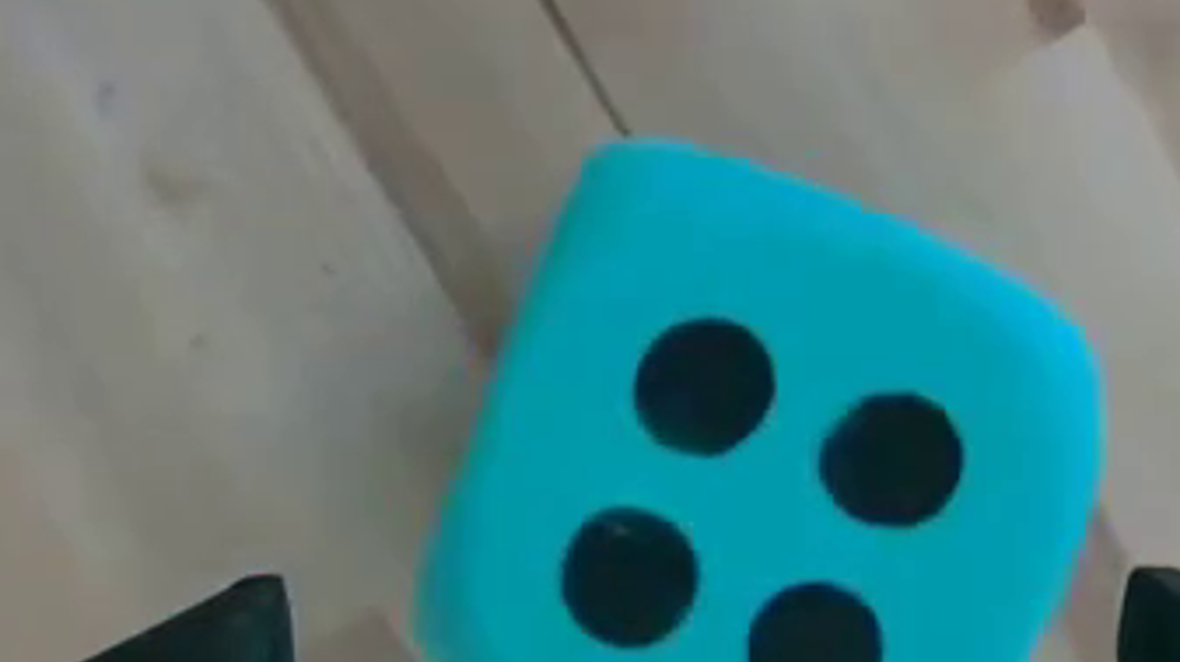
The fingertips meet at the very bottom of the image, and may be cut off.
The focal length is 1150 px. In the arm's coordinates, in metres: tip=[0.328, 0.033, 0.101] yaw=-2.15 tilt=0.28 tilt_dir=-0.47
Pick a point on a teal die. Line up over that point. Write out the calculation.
Teal die: pixel (751, 488)
Where the gripper would land: (727, 571)
Offset right in the image ≈ 0.002 m
Offset up in the image ≈ 0.011 m
Image right, in the arm's axes = (cos(yaw), sin(yaw)) = (cos(-2.15), sin(-2.15)) = (-0.547, -0.837)
Image up, in the arm's axes = (-sin(yaw), cos(yaw)) = (0.837, -0.547)
Move = offset right × image right + offset up × image up = 0.002 × (-0.547, -0.837) + 0.011 × (0.837, -0.547) = (0.008, -0.008) m
New position = tip + move = (0.328, 0.033) + (0.008, -0.008) = (0.336, 0.025) m
Distance to move = √(0.008² + (-0.008)²) = 0.011 m
Already lined up (within 0.02 m)? 0.011 < 0.02, so yes
